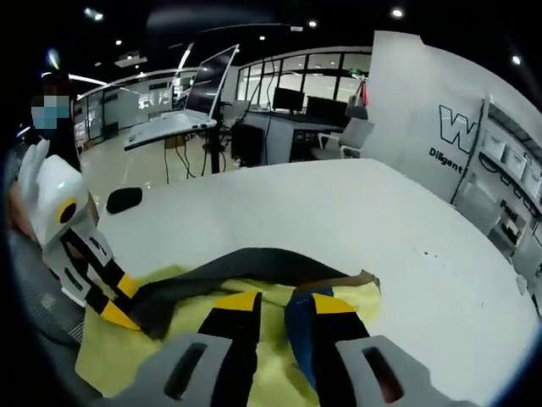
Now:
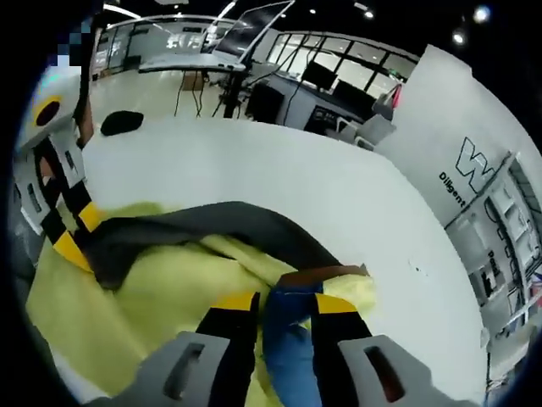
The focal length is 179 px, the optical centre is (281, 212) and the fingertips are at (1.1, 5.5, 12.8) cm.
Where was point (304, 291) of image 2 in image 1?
[306, 298]
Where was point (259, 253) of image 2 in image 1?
[271, 284]
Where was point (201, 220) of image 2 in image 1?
[220, 270]
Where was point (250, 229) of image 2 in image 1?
[260, 267]
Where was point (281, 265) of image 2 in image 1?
[290, 289]
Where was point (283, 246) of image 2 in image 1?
[290, 273]
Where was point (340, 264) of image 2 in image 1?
[345, 276]
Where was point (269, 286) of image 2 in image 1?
[283, 306]
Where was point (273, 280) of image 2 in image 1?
[285, 301]
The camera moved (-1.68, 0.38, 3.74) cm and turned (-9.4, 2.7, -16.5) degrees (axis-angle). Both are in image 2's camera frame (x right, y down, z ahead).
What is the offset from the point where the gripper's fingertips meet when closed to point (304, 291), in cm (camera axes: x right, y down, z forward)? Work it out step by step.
Match in image 1: (306, 298)
Lens distortion: small
With the camera's turn undone = (306, 298) rotated by (9.4, -2.7, 16.5) degrees = (277, 266)
Disparity in x = 277 - 304 = -27 px
Pixels from centre = 277 - 281 = -4 px
Depth = (focal length * move right - pixels from centre * move ahead) / disparity = (179 * (-1.68) - (-4) * 3.74) / (-27) = (-300.72 - (-14.96)) / (-27) = -285.76 / (-27) = 10.6 cm
Right of the camera ≈ 1.5 cm
Down from the camera ≈ 5.0 cm
Offset = (right, down, depth) - fingertips = (1.5, 5.0, 10.6) - (1.1, 5.5, 12.8) = (0.4, -0.5, -2.2) cm
Is that point where the fingertips would close? yes
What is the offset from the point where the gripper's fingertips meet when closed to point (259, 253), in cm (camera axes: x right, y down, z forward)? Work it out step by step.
Match in image 1: (271, 284)
Lens distortion: too large to triangulate
Depth ≈ 15.9 cm
Right of the camera = (x - centre x) * depth / focal length = (259 - 281) * 15.9 / 179 = -2.0 cm
Down from the camera = (y - centre y) * depth / focal length = (253 - 212) * 15.9 / 179 = 3.6 cm
Offset = (right, down, depth) - fingertips = (-2.0, 3.6, 15.9) - (1.1, 5.5, 12.8) = (-3.1, -1.9, 3.1) cm
Is that point where the fingertips would close? no
